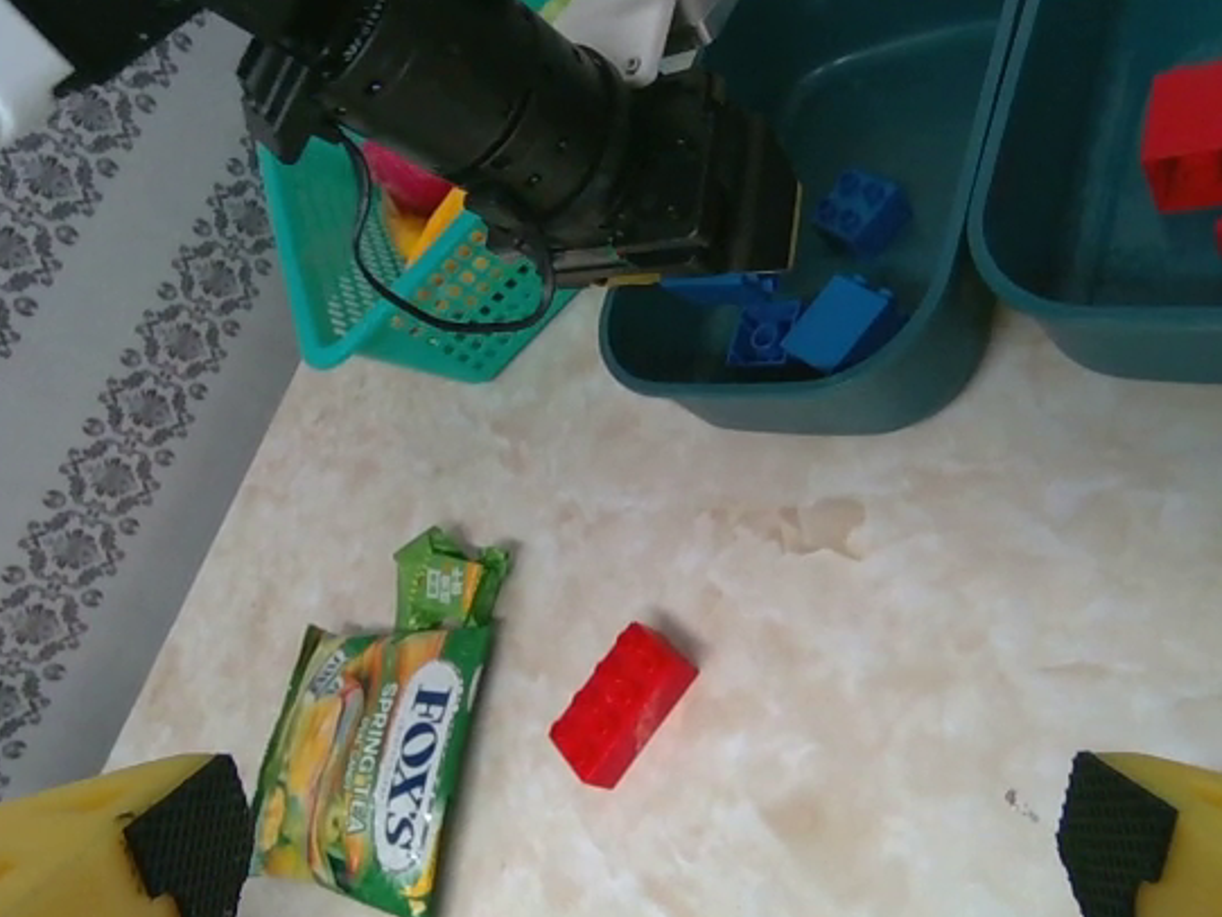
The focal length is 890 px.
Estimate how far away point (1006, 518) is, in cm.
32.4
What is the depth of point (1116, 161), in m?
0.350
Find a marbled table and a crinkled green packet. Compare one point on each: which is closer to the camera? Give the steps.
Marbled table: pixel (947, 592), depth ~ 32.5 cm
Crinkled green packet: pixel (371, 760), depth ~ 43.2 cm
Depths: 32.5 < 43.2
Closer: marbled table
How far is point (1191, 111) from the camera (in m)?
0.308
